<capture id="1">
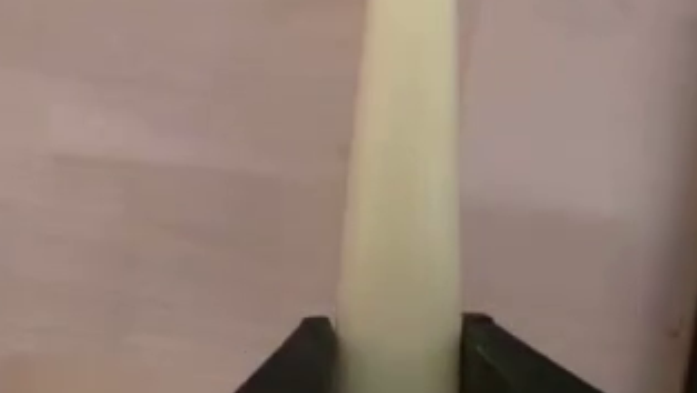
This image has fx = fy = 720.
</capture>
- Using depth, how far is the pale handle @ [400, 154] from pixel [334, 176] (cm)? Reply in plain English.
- The actual distance between the pale handle @ [400, 154] and pixel [334, 176] is close to 6.1cm.
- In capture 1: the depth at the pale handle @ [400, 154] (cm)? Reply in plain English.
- The depth of the pale handle @ [400, 154] is 10.4cm.
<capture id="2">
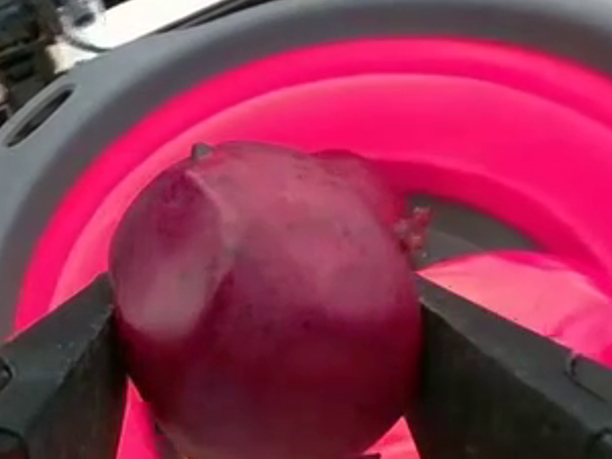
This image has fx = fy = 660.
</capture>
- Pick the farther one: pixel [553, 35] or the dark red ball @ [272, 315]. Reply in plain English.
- Out of pixel [553, 35] and the dark red ball @ [272, 315], the one further from the camera is pixel [553, 35].
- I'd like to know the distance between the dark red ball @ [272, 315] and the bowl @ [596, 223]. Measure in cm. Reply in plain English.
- The distance from the dark red ball @ [272, 315] to the bowl @ [596, 223] is 15.1cm.
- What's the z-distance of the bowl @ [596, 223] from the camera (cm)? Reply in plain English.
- Judging by eye, the bowl @ [596, 223] is 20.5cm from the camera.
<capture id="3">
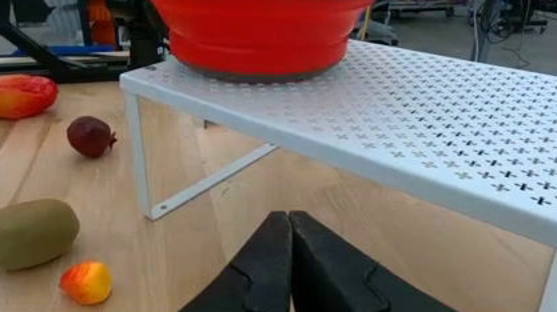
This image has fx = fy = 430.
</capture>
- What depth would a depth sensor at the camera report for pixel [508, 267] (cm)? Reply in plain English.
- From where the picture was taken, pixel [508, 267] is about 35.5cm away.
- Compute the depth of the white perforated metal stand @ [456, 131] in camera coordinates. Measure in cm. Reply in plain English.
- The white perforated metal stand @ [456, 131] appears at a camera distance of 25.0cm.
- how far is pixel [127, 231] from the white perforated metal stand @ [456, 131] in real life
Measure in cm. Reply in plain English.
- A string stretched from the white perforated metal stand @ [456, 131] to pixel [127, 231] would measure 27.1cm.
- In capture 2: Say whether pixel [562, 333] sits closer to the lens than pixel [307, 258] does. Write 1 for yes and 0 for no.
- 0
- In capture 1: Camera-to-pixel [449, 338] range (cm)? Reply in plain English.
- The distance between the lens and pixel [449, 338] is 10.0cm.
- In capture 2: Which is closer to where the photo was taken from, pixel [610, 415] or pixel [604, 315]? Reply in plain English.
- Comparing how far pixel [610, 415] and pixel [604, 315] are from the camera, the nearer is pixel [610, 415].
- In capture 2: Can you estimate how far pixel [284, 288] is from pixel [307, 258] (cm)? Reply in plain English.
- Measured in 3D, the distance from pixel [307, 258] to pixel [284, 288] is 0.5cm.
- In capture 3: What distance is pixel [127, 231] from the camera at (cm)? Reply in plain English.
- The depth at pixel [127, 231] is 36.9cm.
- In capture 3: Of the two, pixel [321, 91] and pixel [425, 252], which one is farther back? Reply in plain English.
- Measured from the camera, the farther of pixel [321, 91] and pixel [425, 252] is pixel [425, 252].
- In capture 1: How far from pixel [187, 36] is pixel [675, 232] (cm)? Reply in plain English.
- The distance of pixel [675, 232] from pixel [187, 36] is about 12.1cm.
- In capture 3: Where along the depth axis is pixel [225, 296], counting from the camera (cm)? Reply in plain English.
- The range from the camera to pixel [225, 296] is 6.3cm.
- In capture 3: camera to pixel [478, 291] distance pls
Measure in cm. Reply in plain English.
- The depth of pixel [478, 291] is 33.0cm.
